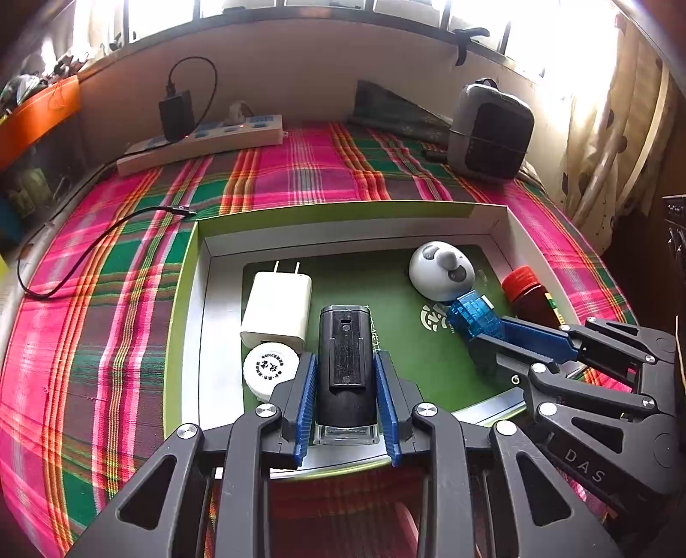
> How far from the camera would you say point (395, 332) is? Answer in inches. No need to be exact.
6 in.
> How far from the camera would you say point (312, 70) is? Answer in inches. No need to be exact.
12 in.
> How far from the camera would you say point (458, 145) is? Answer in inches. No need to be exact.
11 in.
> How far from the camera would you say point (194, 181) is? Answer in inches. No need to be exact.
9 in.
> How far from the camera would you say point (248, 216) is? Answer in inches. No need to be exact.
6 in.
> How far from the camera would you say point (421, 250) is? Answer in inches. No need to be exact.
7 in.
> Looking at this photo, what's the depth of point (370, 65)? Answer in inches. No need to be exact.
12 in.
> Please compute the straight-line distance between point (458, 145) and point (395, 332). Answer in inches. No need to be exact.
10 in.
